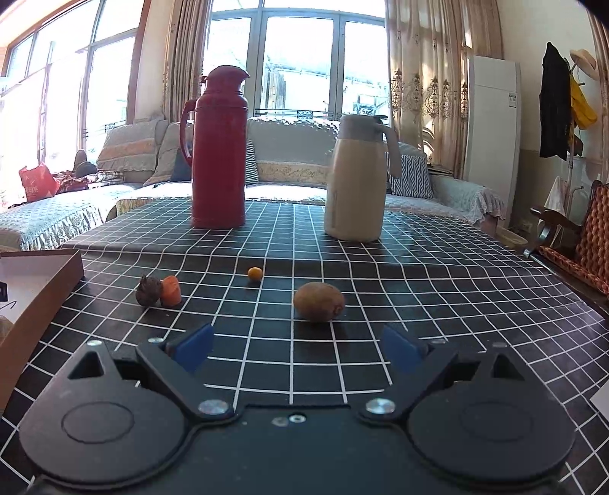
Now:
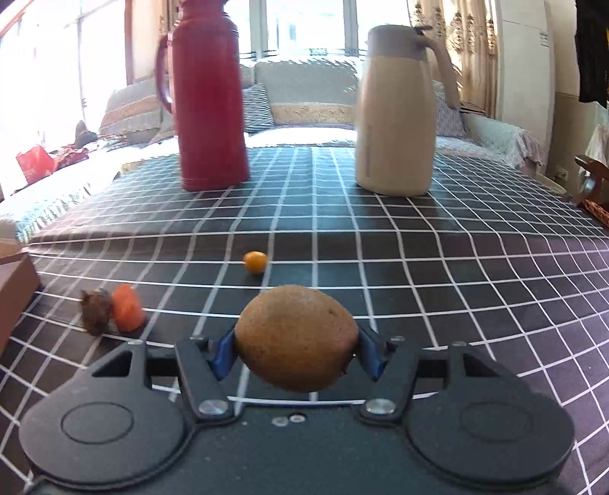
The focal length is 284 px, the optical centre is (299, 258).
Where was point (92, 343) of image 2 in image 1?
[142, 312]
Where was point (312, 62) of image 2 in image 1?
[298, 124]
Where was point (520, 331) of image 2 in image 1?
[429, 318]
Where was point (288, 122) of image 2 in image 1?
[272, 179]
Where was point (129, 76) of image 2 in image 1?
[130, 116]
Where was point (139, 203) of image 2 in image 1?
[160, 232]
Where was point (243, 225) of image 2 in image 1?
[244, 253]
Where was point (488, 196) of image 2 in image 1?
[427, 242]
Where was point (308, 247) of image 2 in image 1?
[289, 268]
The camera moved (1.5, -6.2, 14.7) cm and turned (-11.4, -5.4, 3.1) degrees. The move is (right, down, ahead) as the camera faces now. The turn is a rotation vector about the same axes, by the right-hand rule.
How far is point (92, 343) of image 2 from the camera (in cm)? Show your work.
In image 1: (142, 312)
Lens distortion: too large to triangulate
Depth by eye ≈ 18.7 cm
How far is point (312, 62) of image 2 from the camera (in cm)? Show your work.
In image 1: (298, 124)
Lens distortion: too large to triangulate
Depth by eye ≈ 156.8 cm
